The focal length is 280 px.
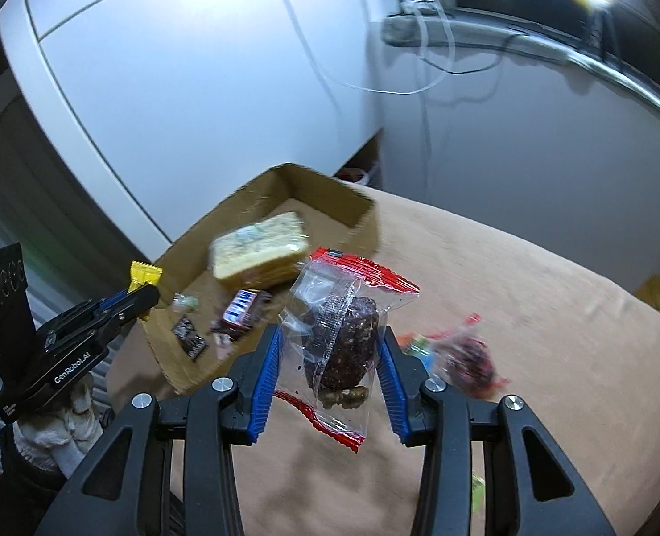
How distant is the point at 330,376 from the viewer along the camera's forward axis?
0.106 meters

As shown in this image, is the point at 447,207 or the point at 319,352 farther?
the point at 447,207

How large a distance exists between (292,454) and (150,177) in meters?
0.353

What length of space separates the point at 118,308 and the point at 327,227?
0.248m

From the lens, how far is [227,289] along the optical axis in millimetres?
267

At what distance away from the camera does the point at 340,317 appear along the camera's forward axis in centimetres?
10.7

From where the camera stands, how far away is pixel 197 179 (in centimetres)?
34.8

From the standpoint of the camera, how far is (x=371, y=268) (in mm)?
123

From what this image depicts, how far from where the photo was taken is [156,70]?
22.0cm

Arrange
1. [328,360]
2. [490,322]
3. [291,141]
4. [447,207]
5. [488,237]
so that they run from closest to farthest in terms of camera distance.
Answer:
1. [328,360]
2. [490,322]
3. [488,237]
4. [291,141]
5. [447,207]

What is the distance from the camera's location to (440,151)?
0.653m

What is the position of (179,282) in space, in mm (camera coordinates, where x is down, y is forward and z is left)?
(19, 315, 192)

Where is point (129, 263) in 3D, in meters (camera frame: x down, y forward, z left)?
(-0.007, 0.412, 0.373)

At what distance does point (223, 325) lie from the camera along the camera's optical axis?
0.211 meters

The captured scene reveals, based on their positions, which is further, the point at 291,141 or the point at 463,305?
the point at 291,141

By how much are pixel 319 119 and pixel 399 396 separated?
543mm

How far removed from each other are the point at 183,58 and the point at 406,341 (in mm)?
420

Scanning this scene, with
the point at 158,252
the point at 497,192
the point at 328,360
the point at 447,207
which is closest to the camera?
the point at 328,360

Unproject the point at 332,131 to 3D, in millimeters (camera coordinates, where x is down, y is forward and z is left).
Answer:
(-297, 549, -6)

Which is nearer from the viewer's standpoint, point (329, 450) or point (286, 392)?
point (286, 392)

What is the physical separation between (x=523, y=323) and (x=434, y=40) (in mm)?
578

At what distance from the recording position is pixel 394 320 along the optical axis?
0.254 m

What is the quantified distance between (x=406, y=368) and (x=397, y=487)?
0.550 ft
